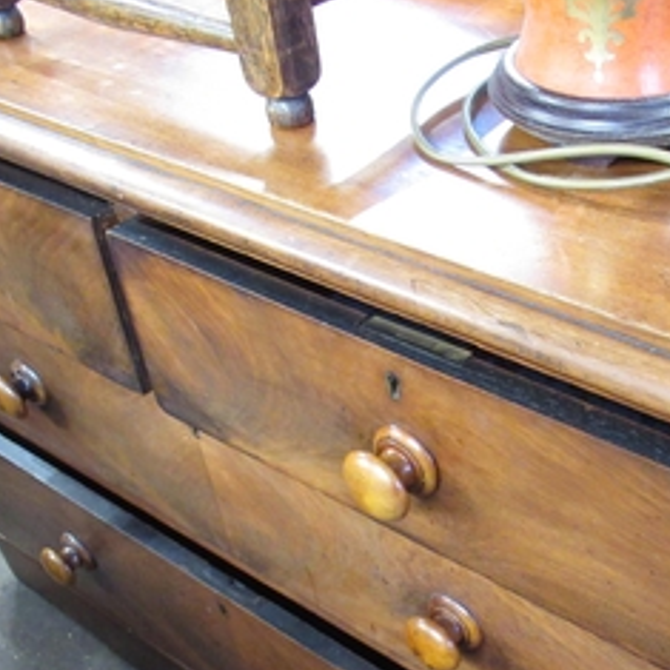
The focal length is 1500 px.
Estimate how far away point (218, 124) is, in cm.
93.9
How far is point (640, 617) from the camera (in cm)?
81.8
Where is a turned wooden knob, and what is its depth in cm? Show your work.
Pixel: (389, 474)
Opposite edges: (357, 503), (423, 446)
Span in pixels = √((423 - 357)² + (503 - 446)²) = 87 px
Physical span ≈ 5.0 cm
Depth = focal length · physical span / span in pixels = 1500 · 5.0 / 87 = 86.2 cm
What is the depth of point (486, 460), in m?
0.828
